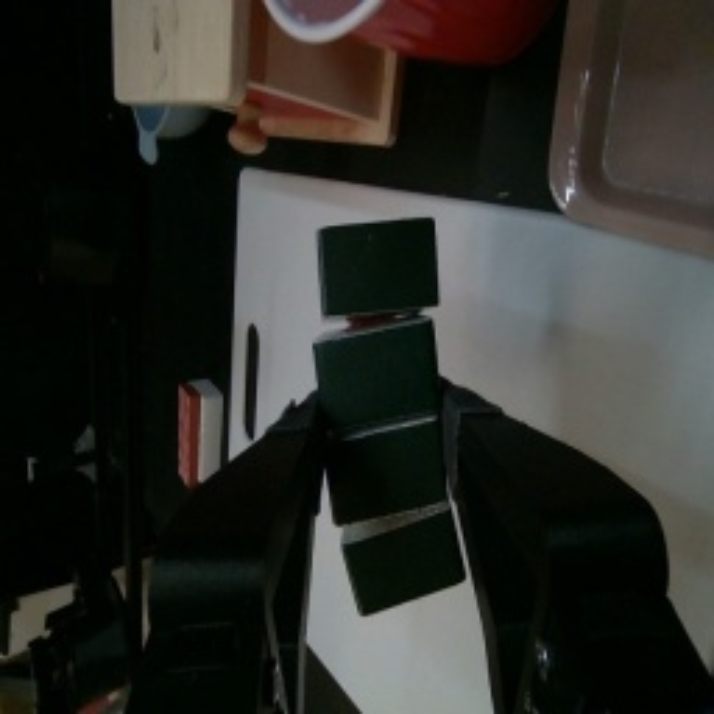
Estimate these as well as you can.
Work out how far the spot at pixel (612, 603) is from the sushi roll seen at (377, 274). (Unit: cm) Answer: 8.4
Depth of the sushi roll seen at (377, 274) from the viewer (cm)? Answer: 13.0
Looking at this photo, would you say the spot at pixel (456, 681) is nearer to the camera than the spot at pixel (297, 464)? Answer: No.
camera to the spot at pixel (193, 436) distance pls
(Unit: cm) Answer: 40.7
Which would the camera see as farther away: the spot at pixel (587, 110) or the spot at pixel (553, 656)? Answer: spot at pixel (587, 110)
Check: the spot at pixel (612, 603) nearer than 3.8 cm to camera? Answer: No.
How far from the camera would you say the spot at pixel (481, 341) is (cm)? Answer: 22.6
